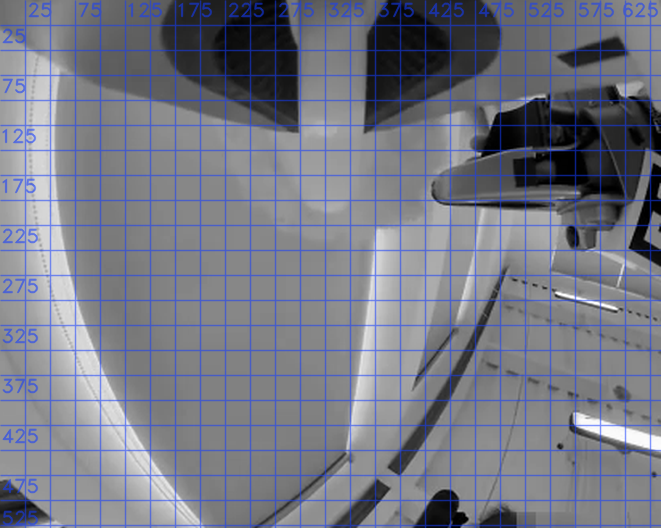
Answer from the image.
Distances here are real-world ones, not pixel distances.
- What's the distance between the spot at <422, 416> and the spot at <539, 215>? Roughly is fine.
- About 4621 millimetres apart.
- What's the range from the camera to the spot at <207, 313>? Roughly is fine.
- It's about 399 millimetres away.
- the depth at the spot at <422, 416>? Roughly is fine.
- Close to 1495 millimetres.
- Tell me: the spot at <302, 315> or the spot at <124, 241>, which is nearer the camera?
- Should be the spot at <124, 241>.
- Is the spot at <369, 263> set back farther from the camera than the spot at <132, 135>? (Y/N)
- Y.
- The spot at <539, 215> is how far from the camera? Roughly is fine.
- Looks like 3865 millimetres.
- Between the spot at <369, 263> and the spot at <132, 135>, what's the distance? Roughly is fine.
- Best guess: 681 millimetres.
